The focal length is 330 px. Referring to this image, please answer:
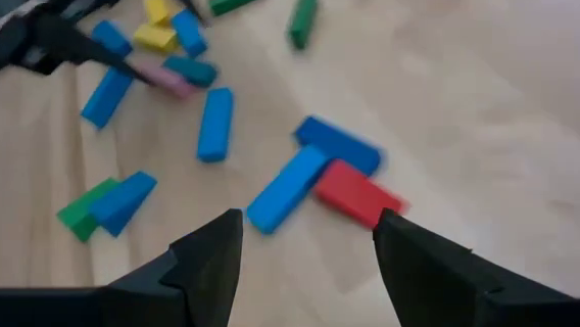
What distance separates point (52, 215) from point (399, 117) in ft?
1.173

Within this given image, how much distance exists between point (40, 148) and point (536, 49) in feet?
1.727

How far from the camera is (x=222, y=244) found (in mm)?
77

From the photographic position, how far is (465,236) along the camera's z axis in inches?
8.50

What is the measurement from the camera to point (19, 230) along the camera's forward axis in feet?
1.121

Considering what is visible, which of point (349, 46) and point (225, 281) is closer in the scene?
point (225, 281)

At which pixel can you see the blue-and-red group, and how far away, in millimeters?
[323, 174], 259 millimeters

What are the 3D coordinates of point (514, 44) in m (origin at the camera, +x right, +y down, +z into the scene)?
(0.181, -0.096, 0.271)

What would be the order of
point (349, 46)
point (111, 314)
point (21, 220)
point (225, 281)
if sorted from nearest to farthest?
point (111, 314) < point (225, 281) < point (349, 46) < point (21, 220)

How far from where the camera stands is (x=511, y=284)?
6.2 centimetres

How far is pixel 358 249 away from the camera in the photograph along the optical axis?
0.232m

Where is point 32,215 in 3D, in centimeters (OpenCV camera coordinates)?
(-28.0, 5.6, 34.7)

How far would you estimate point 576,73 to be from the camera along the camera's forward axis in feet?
0.802

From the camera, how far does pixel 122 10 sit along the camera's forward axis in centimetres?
49.7

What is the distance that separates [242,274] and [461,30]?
27.7cm

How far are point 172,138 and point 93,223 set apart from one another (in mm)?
109

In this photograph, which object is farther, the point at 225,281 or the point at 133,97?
the point at 133,97

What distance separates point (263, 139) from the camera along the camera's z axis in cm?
30.1
